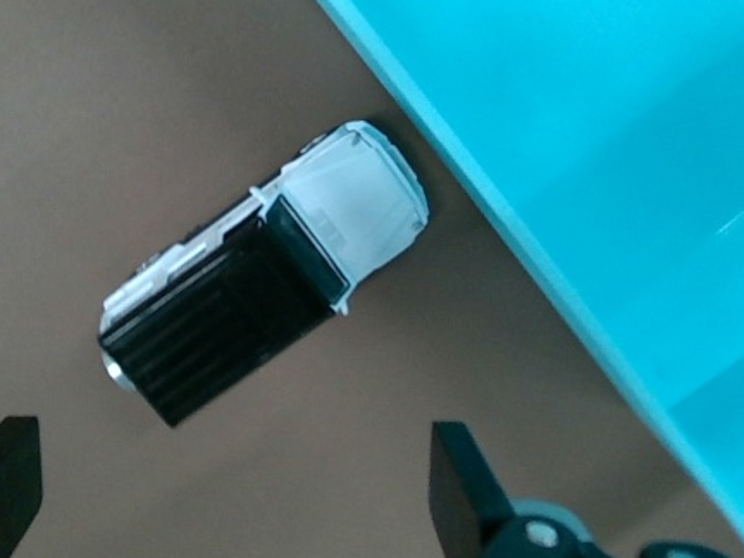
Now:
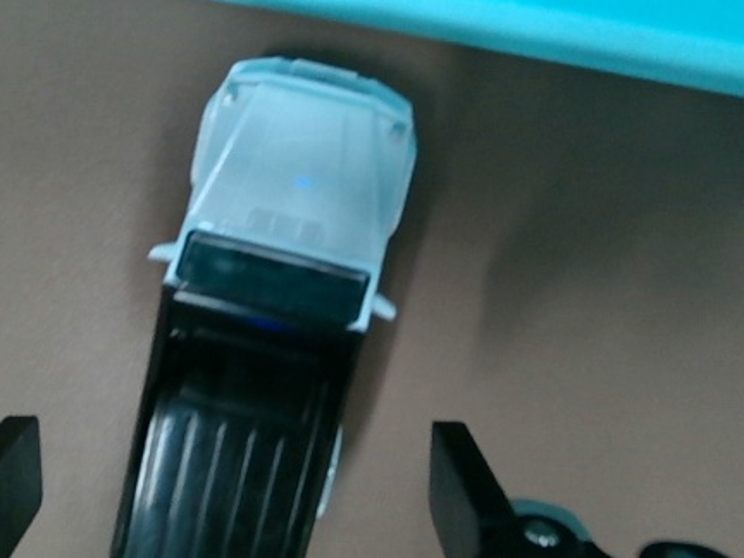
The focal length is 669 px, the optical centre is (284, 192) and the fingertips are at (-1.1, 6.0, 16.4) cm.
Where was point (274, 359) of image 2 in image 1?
[281, 293]
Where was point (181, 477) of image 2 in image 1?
[183, 318]
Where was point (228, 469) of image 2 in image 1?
[212, 330]
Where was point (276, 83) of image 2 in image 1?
[380, 153]
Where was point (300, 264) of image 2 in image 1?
[322, 254]
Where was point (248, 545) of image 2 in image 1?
[190, 375]
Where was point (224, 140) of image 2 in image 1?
[331, 161]
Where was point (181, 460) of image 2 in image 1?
[191, 309]
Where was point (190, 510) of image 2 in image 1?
[174, 338]
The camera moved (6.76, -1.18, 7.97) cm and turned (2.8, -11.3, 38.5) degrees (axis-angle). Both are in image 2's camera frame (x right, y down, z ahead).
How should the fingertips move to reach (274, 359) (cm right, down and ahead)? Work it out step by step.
In image 1: (281, 293)
Lens distortion: small
With the camera's turn undone = (281, 293) rotated by (-2.8, 11.3, -38.5) degrees = (483, 263)
Parallax in x = 483 - 274 = 209 px
Pixels from centre = 483 - 284 = 199 px
Depth = (focal length × move right - pixels from centre × move ahead) / parallax = (669 × 6.76 - 199 × 7.97) / 209 = (4522.44 - 1586.03) / 209 = 2936.41 / 209 = 14.0 cm
Right of the camera = (x - centre x) × depth / focal length = (274 - 284) × 14.0 / 669 = -0.2 cm
Down from the camera = (y - centre y) × depth / focal length = (359 - 192) × 14.0 / 669 = 3.5 cm
Offset = (right, down, depth) - fingertips = (-0.2, 3.5, 14.0) - (-1.1, 6.0, 16.4) = (0.9, -2.5, -2.4) cm
Would closing now pinch that exact spot? no
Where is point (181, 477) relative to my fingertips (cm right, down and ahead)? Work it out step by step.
In image 1: (183, 318)
Lens distortion: small
With the camera's turn undone = (183, 318) rotated by (-2.8, 11.3, -38.5) degrees = (418, 343)
Parallax in x = 418 - 181 = 237 px
Pixels from centre = 418 - 284 = 134 px
Depth = (focal length × move right - pixels from centre × move ahead) / parallax = (669 × 6.76 - 134 × 7.97) / 237 = (4522.44 - 1067.98) / 237 = 3454.46 / 237 = 14.6 cm
Right of the camera = (x - centre x) × depth / focal length = (181 - 284) × 14.6 / 669 = -2.2 cm
Down from the camera = (y - centre y) × depth / focal length = (477 - 192) × 14.6 / 669 = 6.2 cm
Offset = (right, down, depth) - fingertips = (-2.2, 6.2, 14.6) - (-1.1, 6.0, 16.4) = (-1.1, 0.2, -1.8) cm
Would closing now pinch that exact spot? yes
